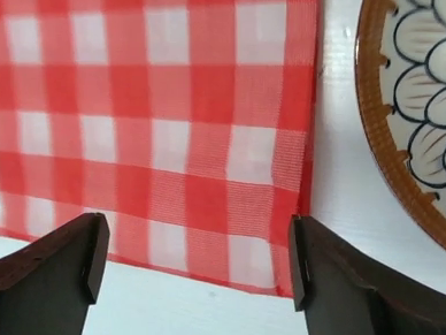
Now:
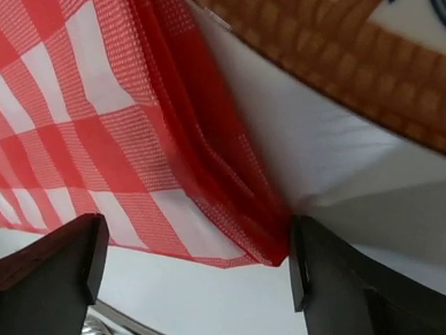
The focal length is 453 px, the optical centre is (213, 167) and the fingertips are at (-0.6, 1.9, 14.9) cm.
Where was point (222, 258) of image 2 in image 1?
[257, 286]
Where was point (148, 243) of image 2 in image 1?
[192, 267]
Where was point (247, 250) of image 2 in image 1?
[280, 287]
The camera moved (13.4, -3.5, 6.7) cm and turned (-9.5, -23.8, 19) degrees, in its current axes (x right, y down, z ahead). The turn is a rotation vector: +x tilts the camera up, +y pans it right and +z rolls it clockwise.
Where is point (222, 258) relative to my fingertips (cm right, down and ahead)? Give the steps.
Same point in image 1: (257, 286)
Lens distortion: small
With the camera's turn undone = (257, 286) rotated by (9.5, 23.8, -19) degrees = (491, 164)
Disparity in x = 491 - 222 = 269 px
Pixels from centre = 491 - 213 = 278 px
Depth = (focal length * move right - pixels from centre * move ahead) / disparity = (453 * 13.4 - 278 * 6.7) / 269 = (6070.2 - 1862.6) / 269 = 4207.6 / 269 = 15.6 cm
Right of the camera = (x - centre x) * depth / focal length = (222 - 213) * 15.6 / 453 = 0.3 cm
Down from the camera = (y - centre y) * depth / focal length = (258 - 167) * 15.6 / 453 = 3.1 cm
Offset = (right, down, depth) - fingertips = (0.3, 3.1, 15.6) - (-0.6, 1.9, 14.9) = (0.9, 1.2, 0.7) cm
Is that point where the fingertips would close? maybe
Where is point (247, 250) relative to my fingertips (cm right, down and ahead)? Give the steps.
Same point in image 1: (280, 287)
Lens distortion: small
With the camera's turn undone = (280, 287) rotated by (9.5, 23.8, -19) degrees = (521, 157)
Disparity in x = 521 - 247 = 274 px
Pixels from centre = 521 - 213 = 308 px
Depth = (focal length * move right - pixels from centre * move ahead) / disparity = (453 * 13.4 - 308 * 6.7) / 274 = (6070.2 - 2063.6) / 274 = 4006.6 / 274 = 14.6 cm
Right of the camera = (x - centre x) * depth / focal length = (247 - 213) * 14.6 / 453 = 1.1 cm
Down from the camera = (y - centre y) * depth / focal length = (250 - 167) * 14.6 / 453 = 2.7 cm
Offset = (right, down, depth) - fingertips = (1.1, 2.7, 14.6) - (-0.6, 1.9, 14.9) = (1.7, 0.8, -0.3) cm
Is that point where the fingertips would close? yes
